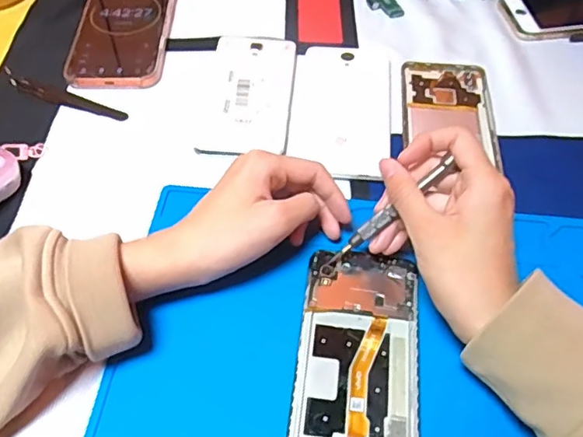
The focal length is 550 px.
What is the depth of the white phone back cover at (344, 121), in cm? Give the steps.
Opposite edges: (338, 47), (338, 178)
Actual size across the view ~ 10.9 cm
Size in the image = 178 - 47 = 131 px
Depth = focal length * actual size / size in the image = 550 * 10.9 / 131 = 45.8 cm
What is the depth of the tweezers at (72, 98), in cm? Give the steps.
Opposite edges: (3, 71), (127, 118)
Actual size across the view ~ 11.3 cm
Size in the image = sqrt((127 - 3)**2 + (118 - 71)**2) = 133 px
Depth = focal length * actual size / size in the image = 550 * 11.3 / 133 = 46.7 cm
